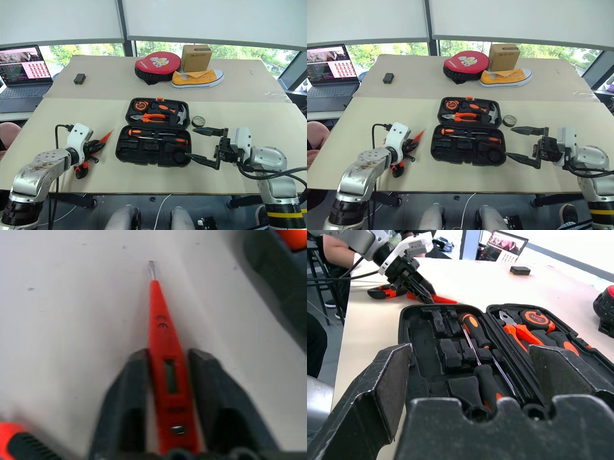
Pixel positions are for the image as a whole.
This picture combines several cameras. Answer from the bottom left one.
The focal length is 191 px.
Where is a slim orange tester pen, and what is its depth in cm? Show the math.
Pixel: (162, 340)
Edge pixels: (150, 360), (183, 356)
Size in pixels = √((183 - 150)² + (360 - 356)²) = 33 px
Physical size ≈ 1.5 cm
Distance = focal length · physical size / size in pixels = 191 · 1.5 / 33 = 8.7 cm
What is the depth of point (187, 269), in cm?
11.4
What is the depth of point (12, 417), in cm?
9.3
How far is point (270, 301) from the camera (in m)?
0.109
